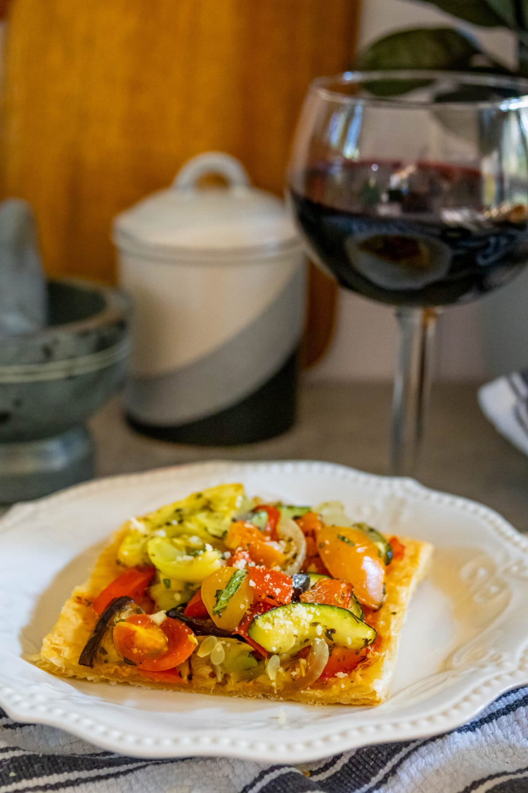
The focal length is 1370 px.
If I'm looking through this camera, how far away is the canister lid @ (207, 216)? About 0.722m.
What distance separates the zucchini slice @ (309, 628) from the camera? It's about 0.466m away.
Say the depth of the roasted eggplant slice @ (200, 625). Around 0.476m.
How far would I have to move to get from the orange tomato piece @ (153, 642) to the ceramic canister @ (213, 307) in a straight line? Close to 0.297m.
